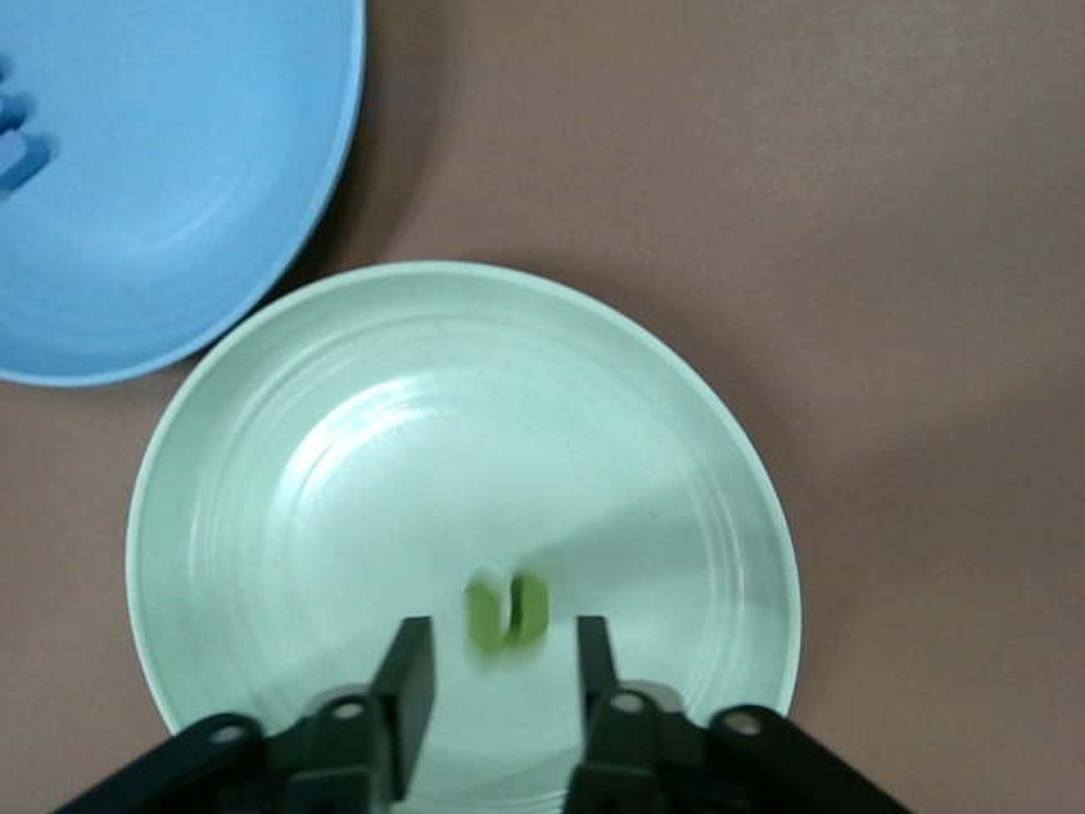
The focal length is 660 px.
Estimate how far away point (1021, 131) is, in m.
0.17
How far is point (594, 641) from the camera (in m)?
0.14
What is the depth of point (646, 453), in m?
0.19
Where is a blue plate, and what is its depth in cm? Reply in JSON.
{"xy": [194, 119], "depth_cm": 20.0}
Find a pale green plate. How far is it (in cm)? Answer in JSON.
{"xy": [412, 428], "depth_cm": 20.6}
